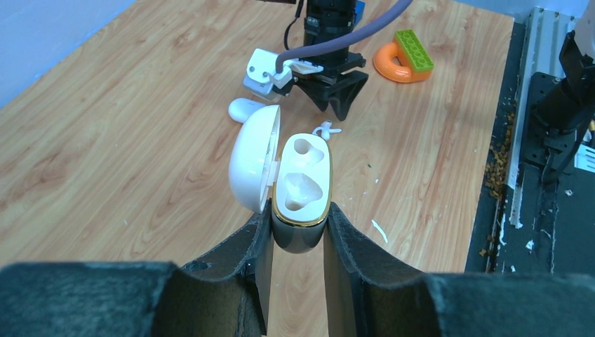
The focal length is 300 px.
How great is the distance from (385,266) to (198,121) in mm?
441

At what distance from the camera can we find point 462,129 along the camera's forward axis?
18.60 inches

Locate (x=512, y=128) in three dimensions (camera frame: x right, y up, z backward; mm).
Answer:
(344, 70, -494)

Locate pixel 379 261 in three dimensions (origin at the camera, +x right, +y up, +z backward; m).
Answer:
(0.020, -0.024, -0.080)

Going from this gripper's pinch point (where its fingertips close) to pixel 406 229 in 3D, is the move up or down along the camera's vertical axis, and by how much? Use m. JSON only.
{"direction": "down", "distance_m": 0.057}

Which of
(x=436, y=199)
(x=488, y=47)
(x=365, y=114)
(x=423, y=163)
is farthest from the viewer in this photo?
(x=488, y=47)

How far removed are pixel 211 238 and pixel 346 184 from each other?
0.627ft

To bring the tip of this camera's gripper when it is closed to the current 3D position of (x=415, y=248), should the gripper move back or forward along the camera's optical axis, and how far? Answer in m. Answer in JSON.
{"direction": "forward", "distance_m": 0.231}

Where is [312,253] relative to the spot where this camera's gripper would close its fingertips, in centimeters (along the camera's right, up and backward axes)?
(1.3, -8.3, -22.5)

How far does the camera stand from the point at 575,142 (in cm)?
45.3

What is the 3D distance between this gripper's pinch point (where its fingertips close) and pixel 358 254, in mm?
67

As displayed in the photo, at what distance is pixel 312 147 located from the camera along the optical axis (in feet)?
0.424

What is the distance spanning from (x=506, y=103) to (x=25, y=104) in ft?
2.593

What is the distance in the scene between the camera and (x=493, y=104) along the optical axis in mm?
499

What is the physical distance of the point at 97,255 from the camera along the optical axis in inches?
14.34

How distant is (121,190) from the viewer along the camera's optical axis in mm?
407

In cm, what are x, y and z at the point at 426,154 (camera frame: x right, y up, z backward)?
(18.4, 2.4, -44.8)

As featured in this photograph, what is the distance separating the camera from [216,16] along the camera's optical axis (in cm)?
58.7

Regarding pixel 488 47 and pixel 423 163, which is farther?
pixel 488 47

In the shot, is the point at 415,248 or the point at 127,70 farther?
the point at 127,70

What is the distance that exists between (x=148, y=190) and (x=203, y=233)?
0.101 meters

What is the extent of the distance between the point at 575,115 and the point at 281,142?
0.424 meters

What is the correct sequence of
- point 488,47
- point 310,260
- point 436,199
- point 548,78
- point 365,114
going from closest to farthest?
1. point 310,260
2. point 436,199
3. point 365,114
4. point 548,78
5. point 488,47

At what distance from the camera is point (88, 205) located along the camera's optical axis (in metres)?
0.395

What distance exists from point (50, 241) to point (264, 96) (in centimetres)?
32.1

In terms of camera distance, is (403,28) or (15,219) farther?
(403,28)

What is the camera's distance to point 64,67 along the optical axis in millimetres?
511
